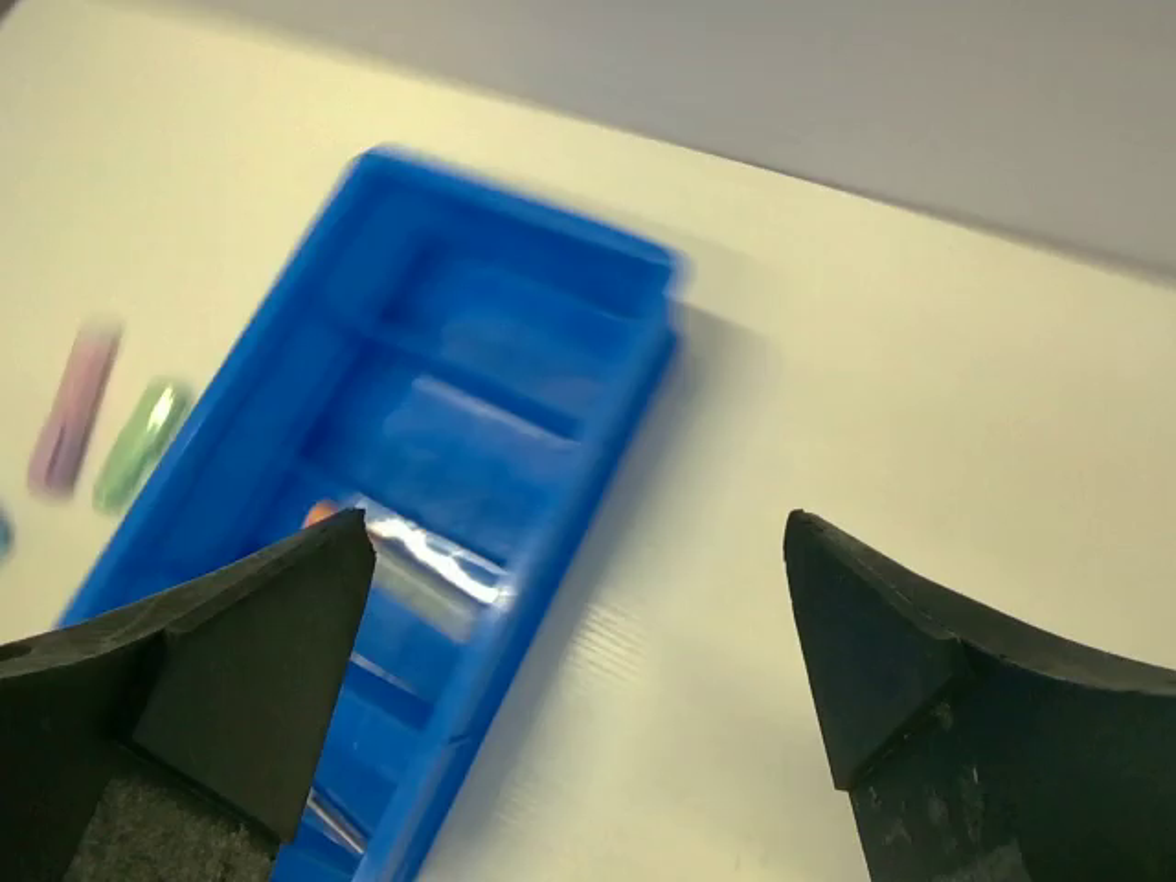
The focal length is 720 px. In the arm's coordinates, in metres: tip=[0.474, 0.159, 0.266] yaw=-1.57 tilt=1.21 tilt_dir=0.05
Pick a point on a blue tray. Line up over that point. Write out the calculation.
Blue tray: pixel (451, 359)
Where the gripper would land: (658, 627)
Gap right in the image ≈ -0.123 m
Gap up in the image ≈ 0.159 m
Image right, in the arm's axes = (cos(yaw), sin(yaw)) = (cos(-1.57), sin(-1.57)) = (0.001, -1.000)
Image up, in the arm's axes = (-sin(yaw), cos(yaw)) = (1.000, 0.001)
Move = gap right * image right + gap up * image up = -0.123 * (0.001, -1.000) + 0.159 * (1.000, 0.001) = (0.159, 0.123) m
Target = tip + move = (0.474, 0.159) + (0.159, 0.123) = (0.633, 0.282) m
Length of the move = sqrt(0.159^2 + 0.123^2) = 0.201 m
Lined up to begin with (within 0.02 m)? 0.201 >= 0.02, so no
